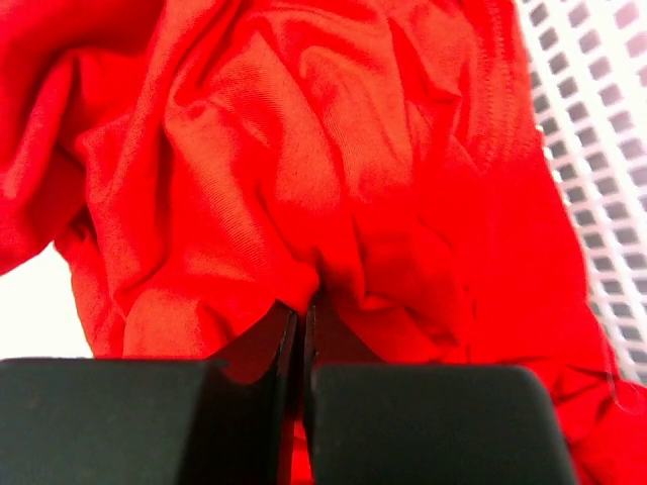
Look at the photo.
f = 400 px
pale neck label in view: false
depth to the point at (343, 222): 123 millimeters
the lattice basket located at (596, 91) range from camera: 137 millimeters
